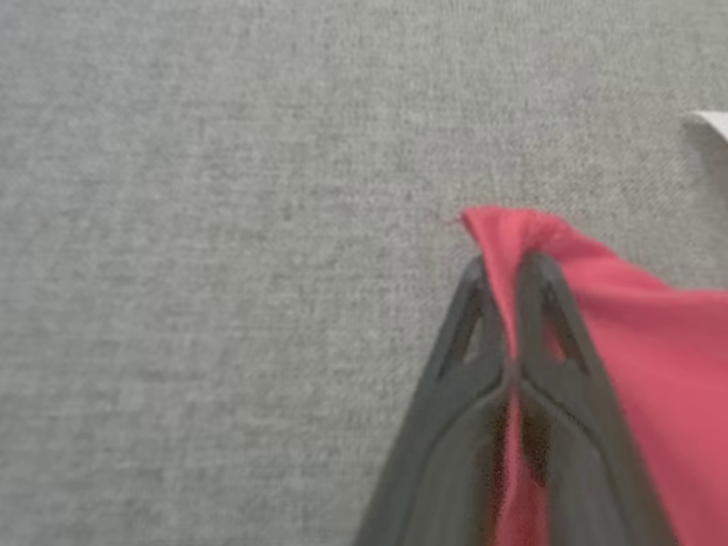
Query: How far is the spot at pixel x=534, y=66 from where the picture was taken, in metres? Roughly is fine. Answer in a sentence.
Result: The z-distance from the camera to the spot at pixel x=534, y=66 is 0.14 metres.
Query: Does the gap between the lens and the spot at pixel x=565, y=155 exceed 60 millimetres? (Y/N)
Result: Y
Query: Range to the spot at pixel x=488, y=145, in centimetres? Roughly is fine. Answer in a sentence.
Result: The spot at pixel x=488, y=145 lies at roughly 13 centimetres from the camera.
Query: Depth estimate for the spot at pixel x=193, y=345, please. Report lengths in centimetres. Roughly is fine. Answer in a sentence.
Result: The depth of the spot at pixel x=193, y=345 is 11 centimetres.
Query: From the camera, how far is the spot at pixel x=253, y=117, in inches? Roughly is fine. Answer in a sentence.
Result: In this image, the depth of the spot at pixel x=253, y=117 is roughly 5 inches.
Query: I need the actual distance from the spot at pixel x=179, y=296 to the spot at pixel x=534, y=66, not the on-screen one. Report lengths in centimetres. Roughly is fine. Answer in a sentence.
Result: A straight line from the spot at pixel x=179, y=296 to the spot at pixel x=534, y=66 would be 8 centimetres long.
